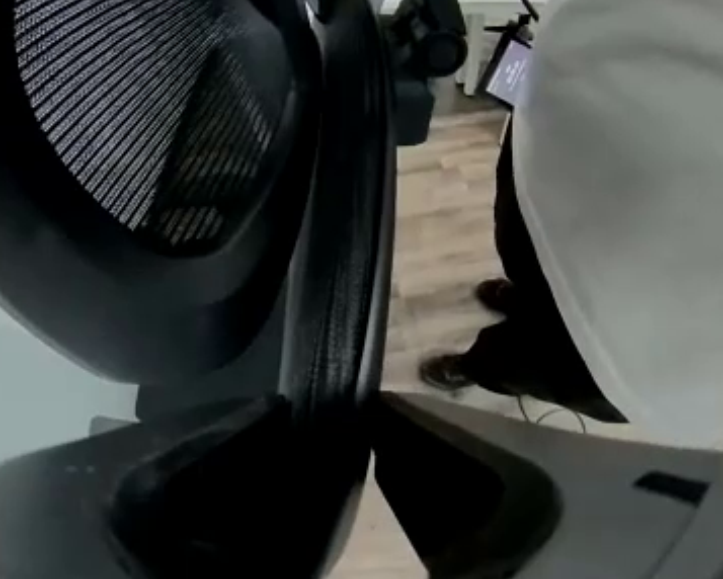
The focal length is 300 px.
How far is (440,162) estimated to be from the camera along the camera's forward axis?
158.6 centimetres

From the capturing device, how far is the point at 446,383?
3.655 ft

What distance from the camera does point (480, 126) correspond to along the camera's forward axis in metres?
1.690

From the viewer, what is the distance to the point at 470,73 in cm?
160.2

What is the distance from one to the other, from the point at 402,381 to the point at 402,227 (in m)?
0.700

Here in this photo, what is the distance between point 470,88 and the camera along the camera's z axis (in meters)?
1.702

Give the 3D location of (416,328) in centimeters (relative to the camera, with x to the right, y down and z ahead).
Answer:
(22.2, 16.3, 125.5)

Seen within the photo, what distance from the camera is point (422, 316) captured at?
1.272 meters

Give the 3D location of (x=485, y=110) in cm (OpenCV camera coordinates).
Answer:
(84.8, -115.6, 175.2)

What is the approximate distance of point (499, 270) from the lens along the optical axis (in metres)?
1.315

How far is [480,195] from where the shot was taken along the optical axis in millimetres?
1477

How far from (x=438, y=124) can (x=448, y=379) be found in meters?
1.492

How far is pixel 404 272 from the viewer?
135.2 centimetres

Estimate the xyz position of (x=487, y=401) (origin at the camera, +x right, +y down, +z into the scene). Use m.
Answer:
(0.480, 0.438, 1.139)
